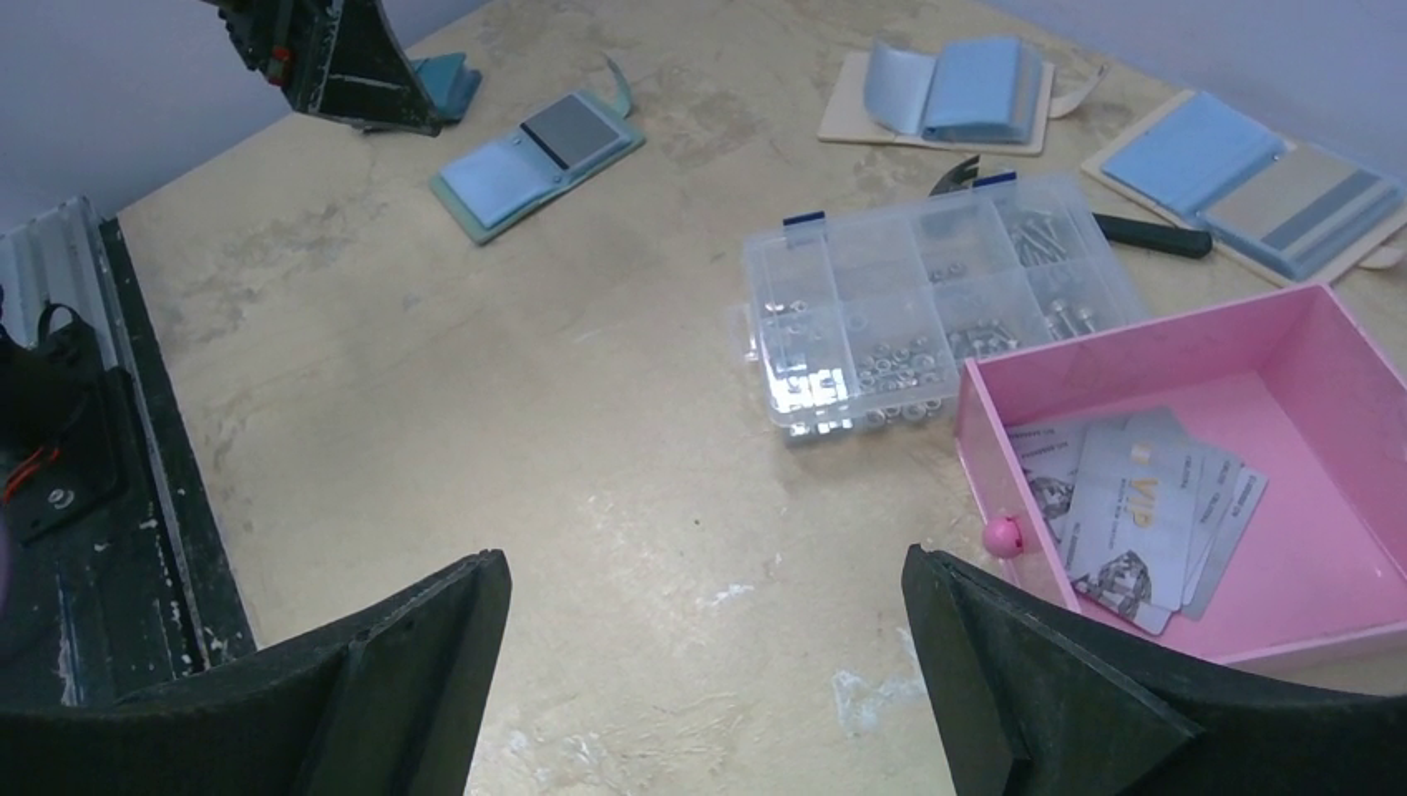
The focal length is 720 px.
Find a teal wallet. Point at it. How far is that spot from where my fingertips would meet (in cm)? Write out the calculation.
Where the fingertips would meet: pixel (704, 584), depth ≈ 14.6 cm
Teal wallet: pixel (573, 136), depth ≈ 58.9 cm
Ahead = object depth - fingertip depth = 58.9 - 14.6 = 44.3 cm
Right of the fingertips ≈ -11.5 cm
Down from the fingertips ≈ -25.7 cm
Straight-line distance = √(ahead² + right² + down²) = √(44.3² + (-11.5)² + (-25.7)²) = 52.5 cm
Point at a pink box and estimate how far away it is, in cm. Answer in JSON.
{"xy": [1276, 382], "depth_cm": 36.7}
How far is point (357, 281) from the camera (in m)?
0.562
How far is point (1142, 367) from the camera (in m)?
0.360
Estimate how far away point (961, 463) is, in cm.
39.0
